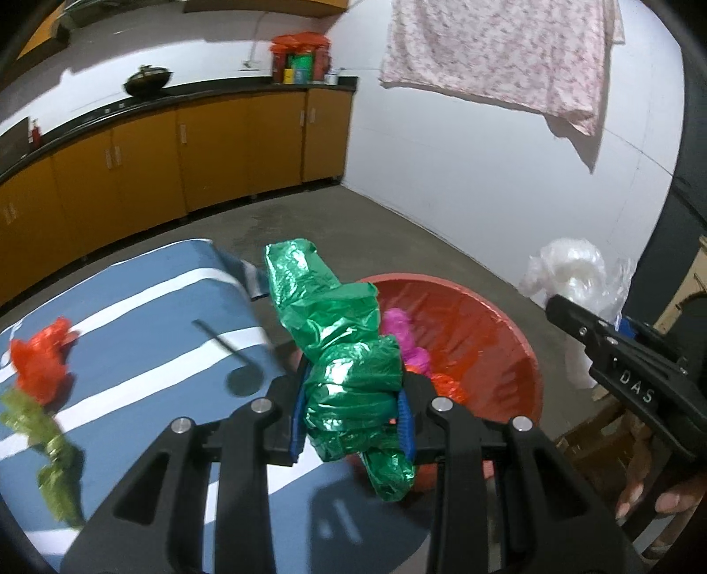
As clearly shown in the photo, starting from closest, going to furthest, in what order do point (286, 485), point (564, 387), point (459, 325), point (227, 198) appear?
point (286, 485) < point (459, 325) < point (564, 387) < point (227, 198)

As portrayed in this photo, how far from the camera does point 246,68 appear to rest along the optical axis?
1376mm

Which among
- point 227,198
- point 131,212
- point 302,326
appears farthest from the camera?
point 227,198

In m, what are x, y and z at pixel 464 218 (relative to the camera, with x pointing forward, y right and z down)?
(1.337, 0.600, -0.374)

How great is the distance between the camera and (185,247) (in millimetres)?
364

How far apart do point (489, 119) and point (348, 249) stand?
963 millimetres

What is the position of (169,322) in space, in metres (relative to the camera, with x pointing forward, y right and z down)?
(0.252, -0.204, 0.038)

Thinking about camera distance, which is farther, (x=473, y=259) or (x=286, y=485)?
(x=473, y=259)

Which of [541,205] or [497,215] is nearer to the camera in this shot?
[541,205]

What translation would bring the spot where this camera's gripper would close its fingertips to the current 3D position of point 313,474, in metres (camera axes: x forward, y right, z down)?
(0.033, -0.029, 0.101)

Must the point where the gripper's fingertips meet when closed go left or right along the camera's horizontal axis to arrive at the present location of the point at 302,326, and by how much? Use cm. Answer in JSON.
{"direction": "left", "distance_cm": 1.8}

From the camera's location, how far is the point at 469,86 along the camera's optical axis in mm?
954

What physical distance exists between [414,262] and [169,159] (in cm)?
140.7

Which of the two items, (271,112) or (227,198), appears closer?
(271,112)

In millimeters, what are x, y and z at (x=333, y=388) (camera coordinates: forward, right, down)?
(83, -6, 32)

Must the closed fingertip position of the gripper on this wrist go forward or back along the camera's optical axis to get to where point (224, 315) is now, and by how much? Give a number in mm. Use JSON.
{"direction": "forward", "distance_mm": 141}

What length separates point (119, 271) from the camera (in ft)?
0.987

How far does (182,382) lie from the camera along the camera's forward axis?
203mm

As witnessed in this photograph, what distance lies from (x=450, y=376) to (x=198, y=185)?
1546 millimetres

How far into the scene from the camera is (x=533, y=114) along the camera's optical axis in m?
0.801

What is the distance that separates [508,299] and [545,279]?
1.199 meters

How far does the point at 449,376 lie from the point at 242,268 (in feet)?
1.498

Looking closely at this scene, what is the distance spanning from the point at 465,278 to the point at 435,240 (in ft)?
1.144

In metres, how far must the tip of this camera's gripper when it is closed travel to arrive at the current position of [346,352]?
0.043

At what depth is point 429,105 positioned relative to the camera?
1.182 meters

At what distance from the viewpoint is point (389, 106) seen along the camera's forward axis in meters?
1.376

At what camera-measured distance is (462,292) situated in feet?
1.177
